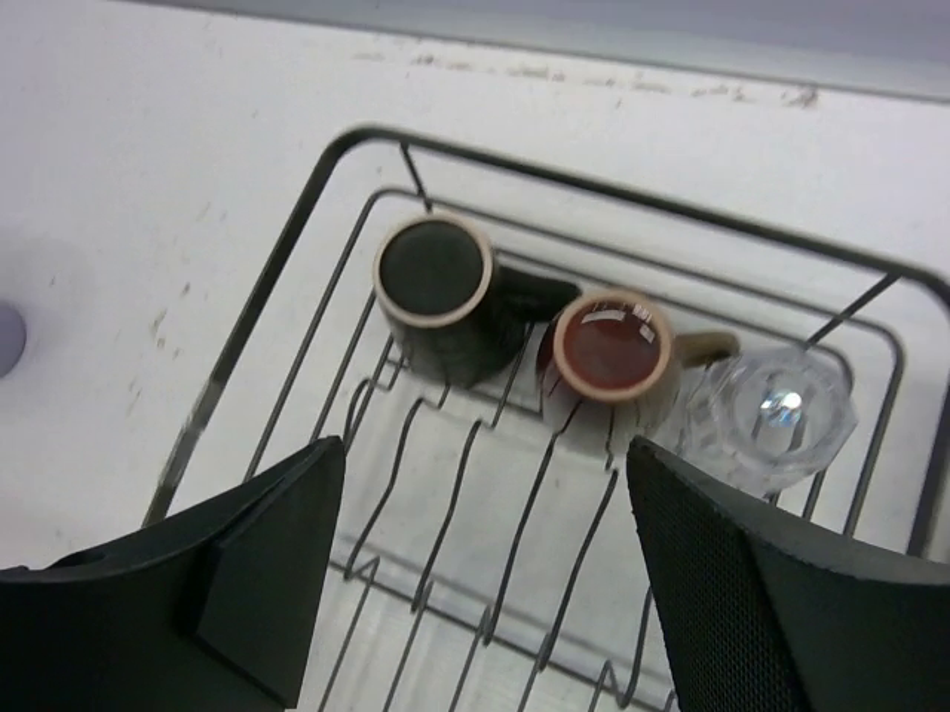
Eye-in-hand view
If a gripper meant to grasp the rightmost of the brown mug at (612, 362) or the black mug at (460, 310) in the image slipped onto the other one, which did it end up grasping?
=> the black mug
Exchanging the brown mug at (612, 362) with the black mug at (460, 310), does the brown mug at (612, 362) travel toward the image's left or right side?
=> left
